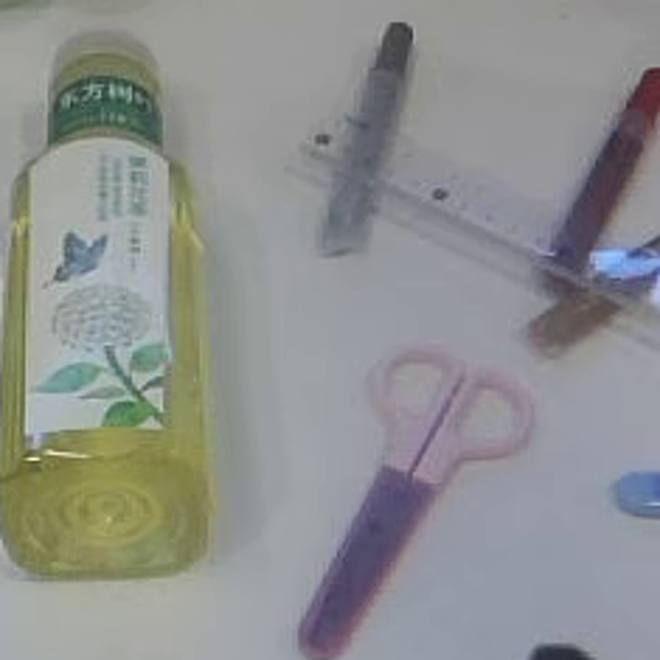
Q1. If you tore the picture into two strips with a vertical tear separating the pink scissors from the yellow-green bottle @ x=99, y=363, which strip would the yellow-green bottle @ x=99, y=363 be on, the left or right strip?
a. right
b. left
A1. b. left

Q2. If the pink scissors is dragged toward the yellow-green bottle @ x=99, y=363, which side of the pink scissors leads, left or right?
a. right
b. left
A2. b. left

